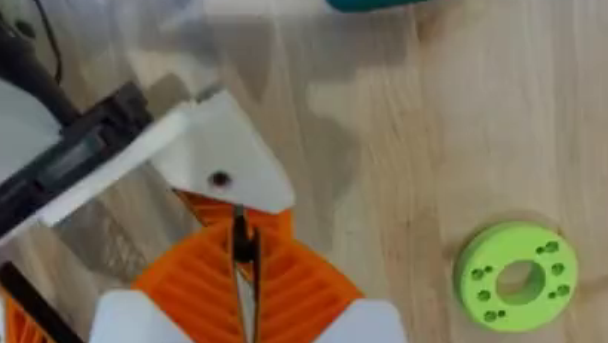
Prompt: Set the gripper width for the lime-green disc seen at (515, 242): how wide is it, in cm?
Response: ~9.1 centimetres

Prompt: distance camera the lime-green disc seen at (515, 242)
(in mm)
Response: ~402 millimetres

